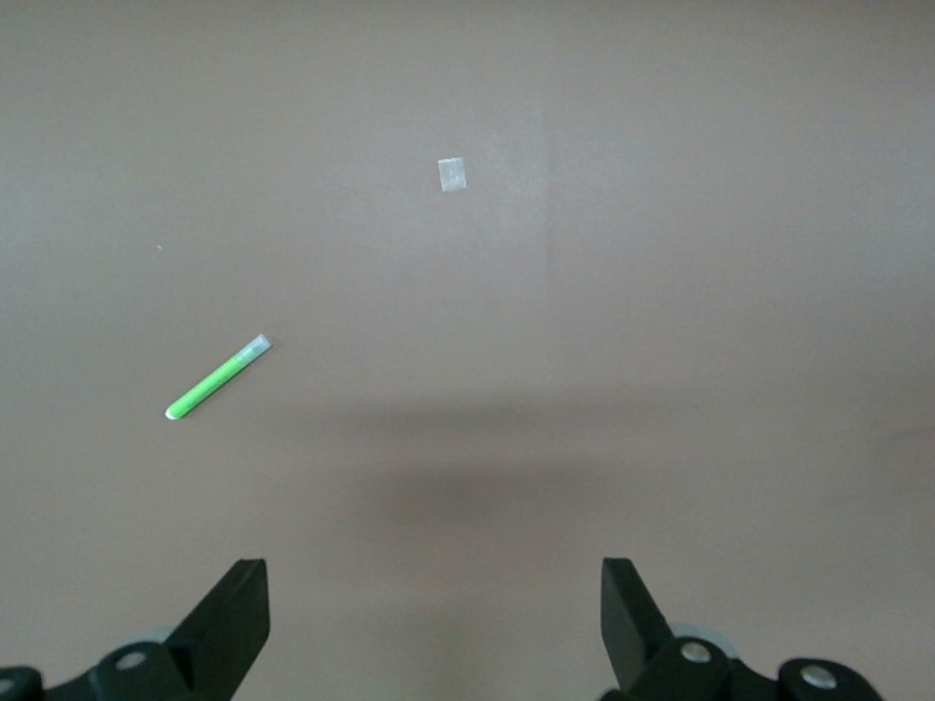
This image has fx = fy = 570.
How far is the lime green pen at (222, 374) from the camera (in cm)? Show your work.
Actual span ~ 13.7 cm
Opposite edges: (168, 418), (267, 338)
Span in the image = sqrt((267 - 168)**2 + (418 - 338)**2) = 127 px
Distance from the camera = focal length * actual span / span in the image = 570 * 13.7 / 127 = 61.5 cm
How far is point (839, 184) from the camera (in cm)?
53.6
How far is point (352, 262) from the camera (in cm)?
56.3
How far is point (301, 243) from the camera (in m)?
0.562
